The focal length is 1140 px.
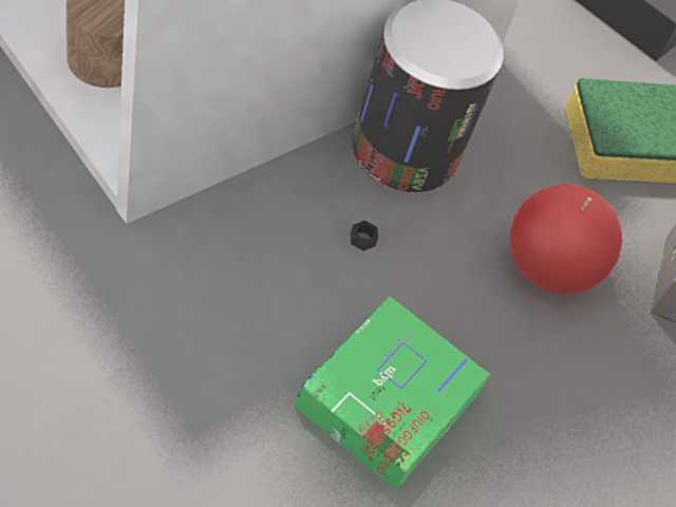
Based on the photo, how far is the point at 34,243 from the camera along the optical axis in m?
0.680

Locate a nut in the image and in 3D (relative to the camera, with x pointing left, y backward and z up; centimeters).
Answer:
(364, 229), at (-1.7, -72.6, 1.5)

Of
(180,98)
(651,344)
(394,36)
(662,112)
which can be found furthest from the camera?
(662,112)

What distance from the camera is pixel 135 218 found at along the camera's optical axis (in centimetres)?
70.2

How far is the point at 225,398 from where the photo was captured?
64.6 centimetres

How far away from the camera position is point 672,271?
71.9 cm

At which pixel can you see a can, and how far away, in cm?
(425, 94), 67.3 cm

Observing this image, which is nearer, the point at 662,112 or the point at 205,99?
the point at 205,99

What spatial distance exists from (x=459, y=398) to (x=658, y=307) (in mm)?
166

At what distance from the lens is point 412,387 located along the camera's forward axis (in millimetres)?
642

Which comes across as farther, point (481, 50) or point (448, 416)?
point (481, 50)

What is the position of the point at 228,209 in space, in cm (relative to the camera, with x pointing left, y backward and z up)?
(6.9, -72.0, 2.8)

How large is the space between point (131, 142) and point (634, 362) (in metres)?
0.335

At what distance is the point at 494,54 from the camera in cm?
68.4

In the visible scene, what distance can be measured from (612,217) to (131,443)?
0.315 m

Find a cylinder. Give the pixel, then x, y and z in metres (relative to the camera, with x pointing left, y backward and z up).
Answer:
[95,40], at (0.150, -0.707, 0.132)

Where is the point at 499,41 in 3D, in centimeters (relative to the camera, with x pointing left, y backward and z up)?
(-9.8, -69.2, 12.8)

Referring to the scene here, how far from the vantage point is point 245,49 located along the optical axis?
25.00 inches

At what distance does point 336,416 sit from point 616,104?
1.052 ft

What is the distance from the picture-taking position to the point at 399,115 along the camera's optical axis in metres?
0.695

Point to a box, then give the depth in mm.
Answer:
(391, 391), 638 mm
